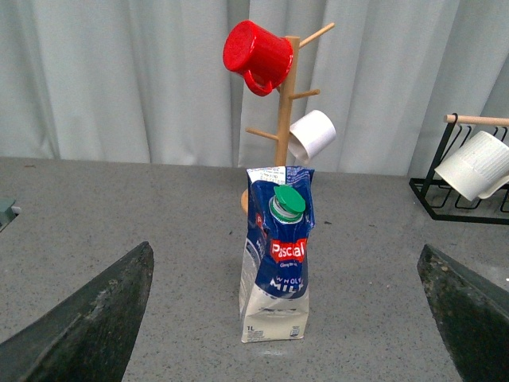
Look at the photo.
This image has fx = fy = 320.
Hey, can you tell me whether the Pascal whole milk carton at pixel (277, 263) is closer to the camera or farther from it than the wooden mug tree?
=> closer
Would a 6.8 in forward shift leave the gripper's fingertips beyond the small white mug at pixel (312, 135)? (Y/N)
=> N
Looking across the image horizontally, which side of the small white mug at pixel (312, 135) are the gripper fingers on?
=> left
To come in line with the gripper, should the wooden mug tree be moved right or left in this photo?
=> left
Is the gripper's aim within 2 in of the Pascal whole milk carton at pixel (277, 263)? (Y/N)
=> N
If the gripper's fingertips can go 30 in, is the red mug at pixel (256, 54) close enough to reach in a straight line? (Y/N)
=> Y
To get to the Pascal whole milk carton at pixel (277, 263), does the small white mug at pixel (312, 135) need to travel up or down in the frame?
=> down
Image-space vertical direction needed to move the wooden mug tree onto the Pascal whole milk carton at pixel (277, 263): up or down?
=> down
